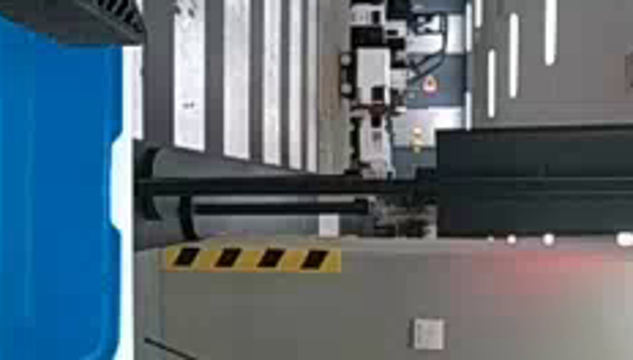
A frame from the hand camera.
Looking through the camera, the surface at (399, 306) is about 2.47 m away.
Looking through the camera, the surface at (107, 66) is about 0.55 m away.
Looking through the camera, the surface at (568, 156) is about 1.73 m away.
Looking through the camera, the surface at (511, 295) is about 2.40 m away.
